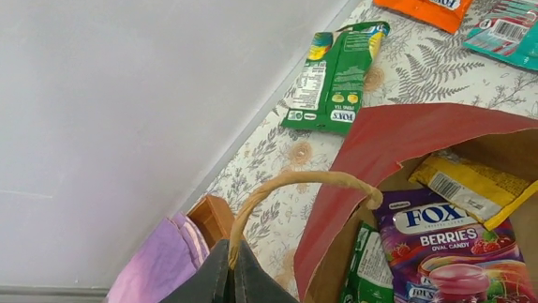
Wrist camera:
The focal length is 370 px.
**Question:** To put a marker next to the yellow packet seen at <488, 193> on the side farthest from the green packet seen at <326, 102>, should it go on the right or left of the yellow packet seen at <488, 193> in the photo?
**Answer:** right

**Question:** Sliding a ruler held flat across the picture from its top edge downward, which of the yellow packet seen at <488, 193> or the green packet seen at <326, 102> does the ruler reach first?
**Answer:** the green packet

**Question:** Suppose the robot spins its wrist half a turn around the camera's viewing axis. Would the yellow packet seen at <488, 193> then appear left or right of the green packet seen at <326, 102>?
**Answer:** left

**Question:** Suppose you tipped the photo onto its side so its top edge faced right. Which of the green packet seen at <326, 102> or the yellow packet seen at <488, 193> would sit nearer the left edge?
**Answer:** the yellow packet

